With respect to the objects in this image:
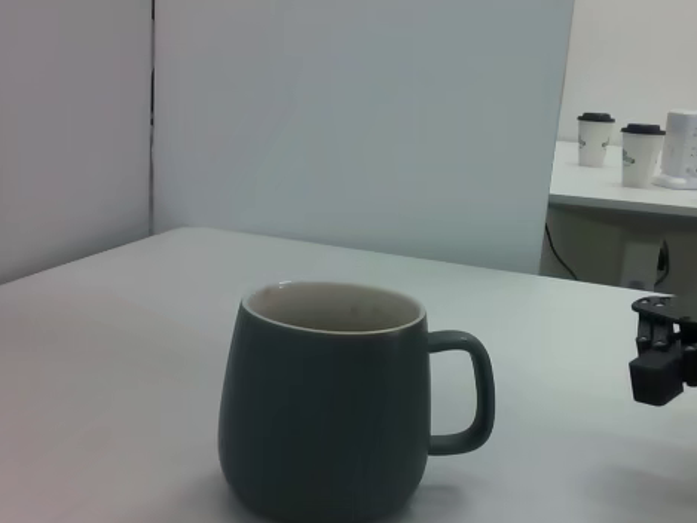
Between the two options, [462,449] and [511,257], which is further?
[511,257]

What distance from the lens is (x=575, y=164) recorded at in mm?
2268

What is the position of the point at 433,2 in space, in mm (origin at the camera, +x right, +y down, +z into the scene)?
(75, -228, 799)

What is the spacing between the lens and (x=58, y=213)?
768mm

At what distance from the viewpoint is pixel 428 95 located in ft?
2.701

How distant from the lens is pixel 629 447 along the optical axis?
0.471m

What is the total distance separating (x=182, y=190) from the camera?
0.904 meters

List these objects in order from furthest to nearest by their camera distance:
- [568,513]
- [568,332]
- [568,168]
[568,168] → [568,332] → [568,513]

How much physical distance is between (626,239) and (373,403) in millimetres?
1682

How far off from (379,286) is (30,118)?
0.304m

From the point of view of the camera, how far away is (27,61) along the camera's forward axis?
703 millimetres

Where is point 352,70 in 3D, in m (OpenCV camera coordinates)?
(0.004, -0.175, 0.833)

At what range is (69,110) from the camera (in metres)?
0.761

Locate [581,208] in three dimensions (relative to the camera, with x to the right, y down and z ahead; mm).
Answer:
(500, -113, 1927)

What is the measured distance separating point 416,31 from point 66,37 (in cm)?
29.5

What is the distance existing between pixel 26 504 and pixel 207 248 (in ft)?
1.565

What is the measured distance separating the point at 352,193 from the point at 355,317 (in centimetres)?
45.2

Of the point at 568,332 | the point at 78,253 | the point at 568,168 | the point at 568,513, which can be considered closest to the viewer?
the point at 568,513

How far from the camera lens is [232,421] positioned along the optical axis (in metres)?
0.384

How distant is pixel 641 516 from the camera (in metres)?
0.402

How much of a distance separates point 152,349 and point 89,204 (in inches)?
10.54

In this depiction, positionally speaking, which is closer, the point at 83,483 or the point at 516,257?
the point at 83,483

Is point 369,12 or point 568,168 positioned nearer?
point 369,12
